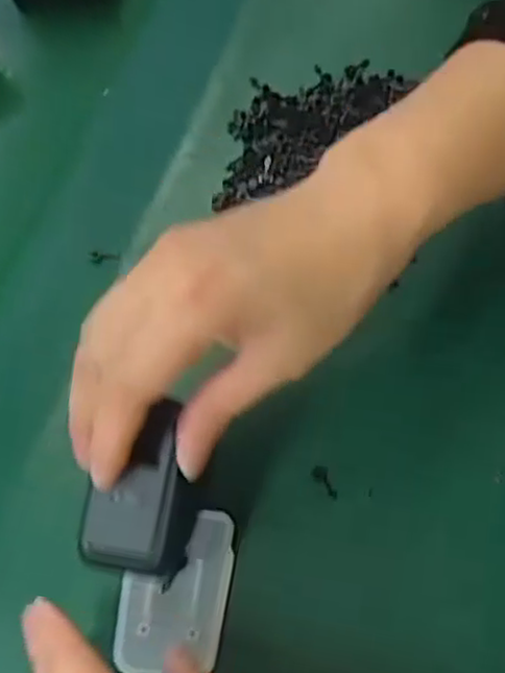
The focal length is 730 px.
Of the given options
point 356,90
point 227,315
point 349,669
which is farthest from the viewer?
point 356,90

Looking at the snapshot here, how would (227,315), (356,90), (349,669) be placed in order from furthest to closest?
(356,90) > (349,669) > (227,315)

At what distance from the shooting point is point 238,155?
40.4 cm

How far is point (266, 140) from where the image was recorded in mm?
404

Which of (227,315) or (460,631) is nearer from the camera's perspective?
(227,315)

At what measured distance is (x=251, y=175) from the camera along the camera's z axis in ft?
1.28

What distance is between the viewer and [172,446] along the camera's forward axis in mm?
273

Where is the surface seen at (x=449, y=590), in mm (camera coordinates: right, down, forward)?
(87, 112, 307)

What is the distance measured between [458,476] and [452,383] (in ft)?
0.14

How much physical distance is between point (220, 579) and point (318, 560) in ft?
0.14

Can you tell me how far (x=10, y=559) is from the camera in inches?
12.86

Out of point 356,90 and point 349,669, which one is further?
point 356,90

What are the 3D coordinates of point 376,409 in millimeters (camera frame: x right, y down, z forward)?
(57, 34, 329)

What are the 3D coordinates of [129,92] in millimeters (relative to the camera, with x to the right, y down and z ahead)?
(-69, -140, 441)

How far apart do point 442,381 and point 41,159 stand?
0.848 feet

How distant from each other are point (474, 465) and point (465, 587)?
54mm

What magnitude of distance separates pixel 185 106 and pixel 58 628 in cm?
28.6

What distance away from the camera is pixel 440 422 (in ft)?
1.07

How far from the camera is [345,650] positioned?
11.87 inches

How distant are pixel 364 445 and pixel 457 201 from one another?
0.398ft

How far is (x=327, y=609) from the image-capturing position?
1.013 ft

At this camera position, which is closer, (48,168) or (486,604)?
(486,604)

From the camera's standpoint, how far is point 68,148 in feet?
1.42
